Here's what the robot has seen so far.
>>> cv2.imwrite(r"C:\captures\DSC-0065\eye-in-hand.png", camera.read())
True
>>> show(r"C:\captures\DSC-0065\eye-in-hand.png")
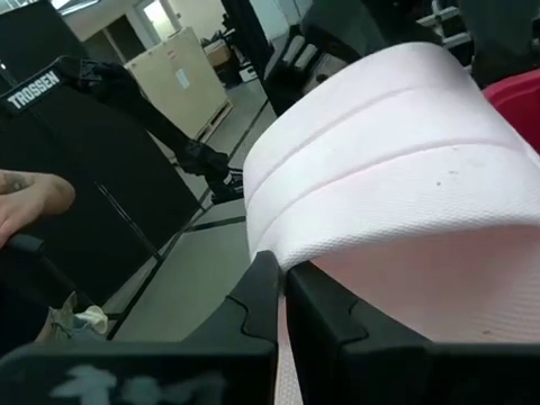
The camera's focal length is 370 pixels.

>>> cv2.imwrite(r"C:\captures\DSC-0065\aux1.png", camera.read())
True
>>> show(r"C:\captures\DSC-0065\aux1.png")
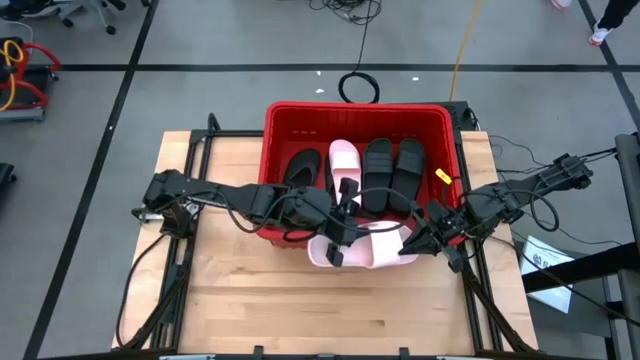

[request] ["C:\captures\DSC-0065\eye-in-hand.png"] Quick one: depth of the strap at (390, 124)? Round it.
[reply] 0.1 m.
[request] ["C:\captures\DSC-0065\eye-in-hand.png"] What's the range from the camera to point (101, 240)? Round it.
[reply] 2.2 m.
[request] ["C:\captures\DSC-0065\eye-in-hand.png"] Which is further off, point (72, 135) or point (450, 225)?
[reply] Point (72, 135).
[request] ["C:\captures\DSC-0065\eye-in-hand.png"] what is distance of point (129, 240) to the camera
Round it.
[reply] 2.4 m.
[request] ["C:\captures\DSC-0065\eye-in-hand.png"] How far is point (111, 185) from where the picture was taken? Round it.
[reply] 2.3 m.
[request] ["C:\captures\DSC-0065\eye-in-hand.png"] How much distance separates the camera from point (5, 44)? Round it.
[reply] 1.8 m.
